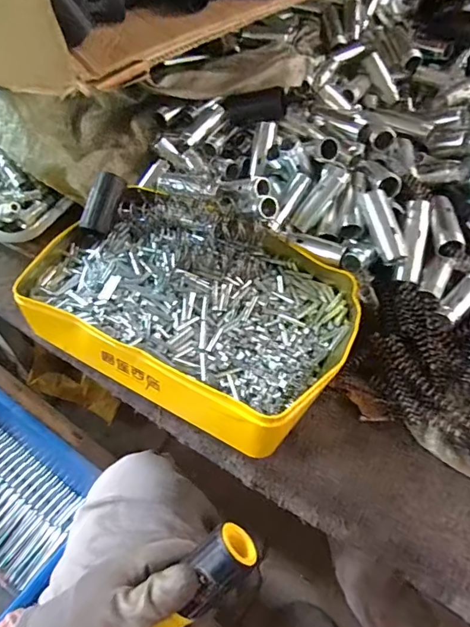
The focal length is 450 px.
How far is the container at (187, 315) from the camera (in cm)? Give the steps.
Edge pixels: (64, 229), (332, 381)
Actual size ~ 29.4 cm
Size in pixels = sqrt((332 - 64)**2 + (381 - 229)**2) = 308 px
Depth = focal length * actual size / size in pixels = 450 * 29.4 / 308 = 43.0 cm
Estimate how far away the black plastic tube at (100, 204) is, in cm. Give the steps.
Edge pixels: (113, 173), (92, 235)
Actual size ~ 6.7 cm
Size in pixels = sqrt((113 - 92)**2 + (235 - 173)**2) = 65 px
Depth = focal length * actual size / size in pixels = 450 * 6.7 / 65 = 46.4 cm
